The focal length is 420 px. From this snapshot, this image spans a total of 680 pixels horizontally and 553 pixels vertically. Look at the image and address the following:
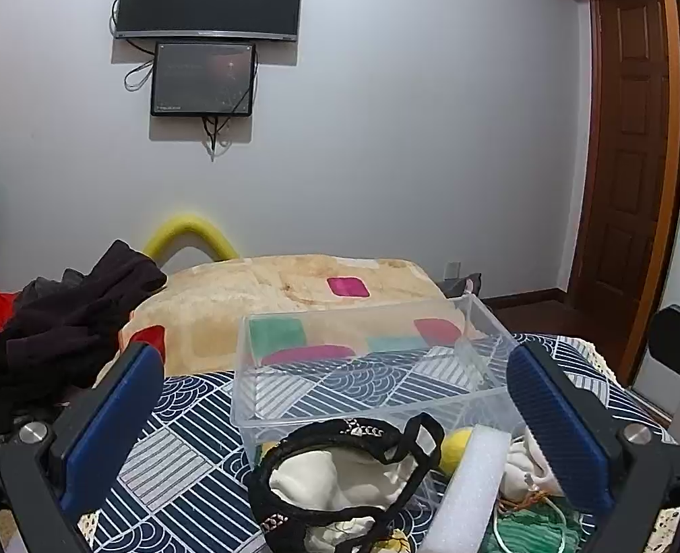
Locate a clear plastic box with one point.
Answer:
[370,372]

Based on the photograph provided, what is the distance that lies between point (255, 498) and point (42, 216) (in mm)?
1687

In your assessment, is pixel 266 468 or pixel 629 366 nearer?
pixel 266 468

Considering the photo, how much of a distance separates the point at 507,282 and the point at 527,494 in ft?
7.095

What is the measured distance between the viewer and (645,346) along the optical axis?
1216mm

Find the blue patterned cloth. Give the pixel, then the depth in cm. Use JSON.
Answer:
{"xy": [181, 473], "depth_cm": 30.7}

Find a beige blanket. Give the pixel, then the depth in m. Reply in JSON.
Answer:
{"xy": [296, 291], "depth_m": 0.890}

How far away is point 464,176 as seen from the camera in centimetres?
190.7

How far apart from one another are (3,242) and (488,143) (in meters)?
2.318

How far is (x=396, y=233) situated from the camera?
6.230ft

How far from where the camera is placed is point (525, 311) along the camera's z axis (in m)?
2.258

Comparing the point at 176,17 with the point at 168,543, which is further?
the point at 176,17

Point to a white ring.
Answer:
(532, 534)

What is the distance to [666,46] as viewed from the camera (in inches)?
52.45

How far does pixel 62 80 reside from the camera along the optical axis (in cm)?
122.7

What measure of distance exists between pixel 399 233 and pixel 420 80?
0.711 metres

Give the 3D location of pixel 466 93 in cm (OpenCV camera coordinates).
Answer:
(60.8, -85.5, 176.5)

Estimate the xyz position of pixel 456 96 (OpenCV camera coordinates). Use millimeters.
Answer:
(551, -831, 1754)

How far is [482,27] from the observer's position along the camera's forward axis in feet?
5.488

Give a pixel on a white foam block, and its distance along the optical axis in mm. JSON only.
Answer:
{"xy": [461, 514], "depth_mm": 197}

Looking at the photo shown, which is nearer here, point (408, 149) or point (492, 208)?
point (408, 149)

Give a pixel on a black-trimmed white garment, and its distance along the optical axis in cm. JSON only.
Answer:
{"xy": [336, 480], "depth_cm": 25.3}

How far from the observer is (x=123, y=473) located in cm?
29.6
